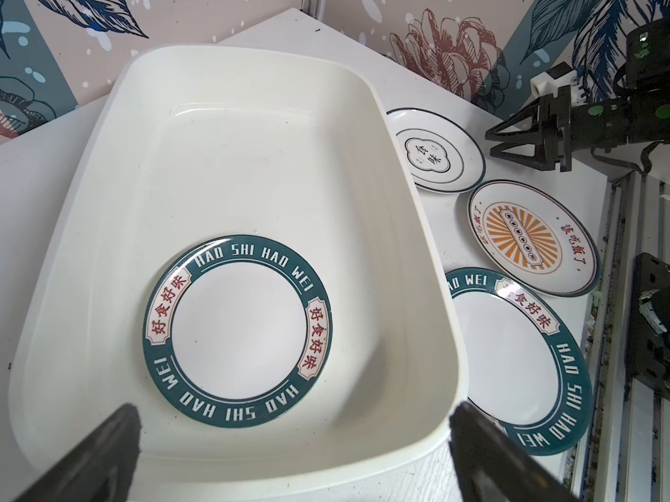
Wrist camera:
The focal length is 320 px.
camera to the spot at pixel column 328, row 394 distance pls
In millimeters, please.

roughly 309 mm

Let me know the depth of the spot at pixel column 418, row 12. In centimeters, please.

roughly 64.9 cm

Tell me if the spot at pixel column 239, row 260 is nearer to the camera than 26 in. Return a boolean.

true

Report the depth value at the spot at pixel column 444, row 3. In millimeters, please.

roughly 617 mm

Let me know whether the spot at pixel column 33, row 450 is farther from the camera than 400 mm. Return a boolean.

false

